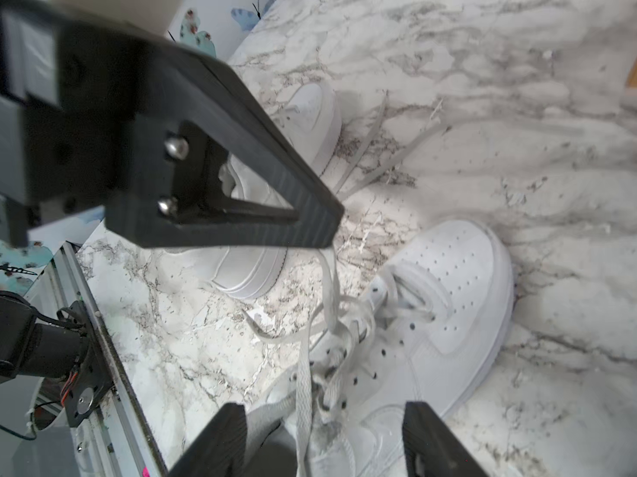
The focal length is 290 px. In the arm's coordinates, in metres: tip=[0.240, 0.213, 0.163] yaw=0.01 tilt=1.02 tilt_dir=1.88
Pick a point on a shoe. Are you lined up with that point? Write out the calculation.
Shoe: at (411, 341)
Where the gripper would land if lowered straight down: (385, 422)
Gap right in the picture ~ 0.019 m
Gap up in the picture ~ 0.043 m
Picture right, in the arm's axes = (cos(yaw), sin(yaw)) = (cos(0.01), sin(0.01)) = (1.000, 0.010)
Picture up, in the arm's axes = (-sin(yaw), cos(yaw)) = (-0.010, 1.000)
Move = gap right * picture right + gap up * picture up = 0.019 * (1.000, 0.010) + 0.043 * (-0.010, 1.000) = (0.019, 0.043) m
Goal = tip + move = (0.240, 0.213) + (0.019, 0.043) = (0.259, 0.256) m
Length of the move = sqrt(0.019**2 + 0.043**2) = 0.047 m
Lined up (within 0.02 m)? 0.047 >= 0.02, so no
